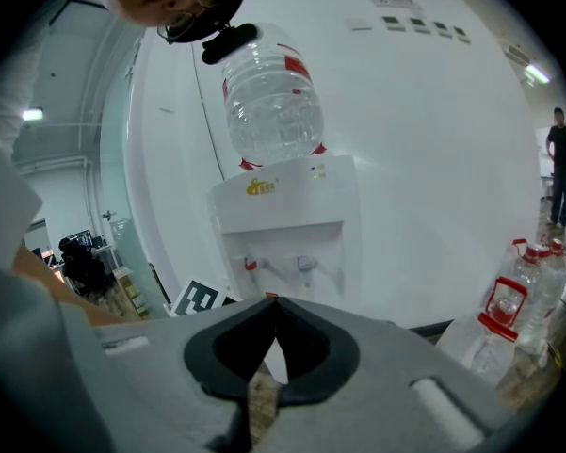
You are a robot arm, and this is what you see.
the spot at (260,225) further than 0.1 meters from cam yes
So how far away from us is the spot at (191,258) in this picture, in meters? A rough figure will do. I'd say 0.67 meters.
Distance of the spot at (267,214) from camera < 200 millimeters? no
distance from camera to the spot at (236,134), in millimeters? That's 292 millimeters.
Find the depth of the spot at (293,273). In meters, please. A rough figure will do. The depth is 0.28 meters.
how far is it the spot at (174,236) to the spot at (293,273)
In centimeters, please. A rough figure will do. Close to 64 centimeters.
